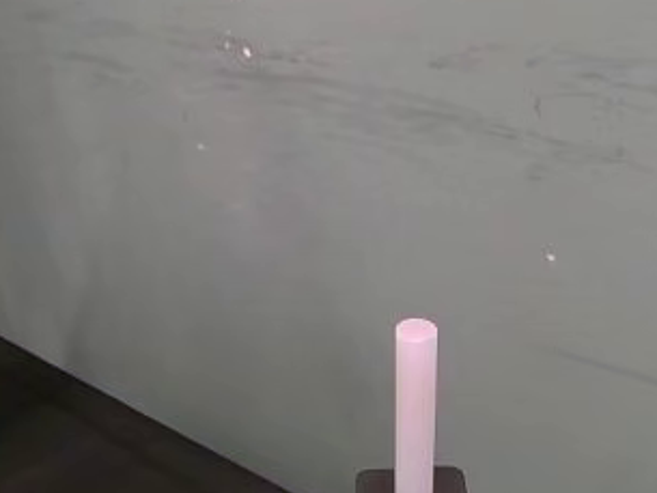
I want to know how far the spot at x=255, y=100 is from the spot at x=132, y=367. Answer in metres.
0.504
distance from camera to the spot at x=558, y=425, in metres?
0.747
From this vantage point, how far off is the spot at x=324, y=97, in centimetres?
77.0
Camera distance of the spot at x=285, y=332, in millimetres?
938
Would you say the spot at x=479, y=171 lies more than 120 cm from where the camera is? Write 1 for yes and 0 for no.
0
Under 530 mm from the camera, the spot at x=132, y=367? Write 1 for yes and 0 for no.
0
